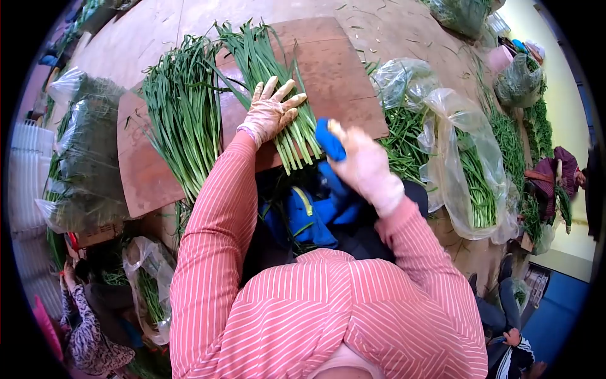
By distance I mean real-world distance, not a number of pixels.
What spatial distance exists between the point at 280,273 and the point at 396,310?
6.01 inches

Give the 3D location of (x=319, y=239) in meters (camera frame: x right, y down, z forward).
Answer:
(0.039, 0.134, 0.536)

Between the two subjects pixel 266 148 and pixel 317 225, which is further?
pixel 317 225

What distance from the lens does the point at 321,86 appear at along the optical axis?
43.1 centimetres

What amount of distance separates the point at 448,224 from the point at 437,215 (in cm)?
10.2

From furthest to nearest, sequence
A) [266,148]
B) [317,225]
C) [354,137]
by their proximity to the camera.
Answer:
[317,225], [266,148], [354,137]

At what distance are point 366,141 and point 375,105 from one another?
21.2 cm

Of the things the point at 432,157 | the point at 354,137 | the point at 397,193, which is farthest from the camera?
the point at 432,157

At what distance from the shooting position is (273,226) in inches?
21.92

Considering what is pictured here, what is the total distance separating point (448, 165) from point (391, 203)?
0.529 m

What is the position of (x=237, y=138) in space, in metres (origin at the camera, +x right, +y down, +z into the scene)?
(-0.130, -0.102, 0.344)

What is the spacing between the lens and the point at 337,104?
436mm

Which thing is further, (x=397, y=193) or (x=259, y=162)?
(x=259, y=162)

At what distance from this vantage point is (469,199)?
0.561 m

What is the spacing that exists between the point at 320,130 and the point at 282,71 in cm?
21.3

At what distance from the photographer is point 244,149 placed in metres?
0.330

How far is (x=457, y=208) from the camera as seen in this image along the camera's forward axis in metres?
0.594

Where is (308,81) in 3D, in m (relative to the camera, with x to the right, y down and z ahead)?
(0.009, -0.273, 0.422)

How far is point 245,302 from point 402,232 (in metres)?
0.245

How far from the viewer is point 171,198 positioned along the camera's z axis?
1.346 ft

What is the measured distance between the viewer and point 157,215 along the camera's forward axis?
74.0 centimetres

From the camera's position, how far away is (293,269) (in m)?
0.250

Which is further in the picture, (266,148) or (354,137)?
(266,148)
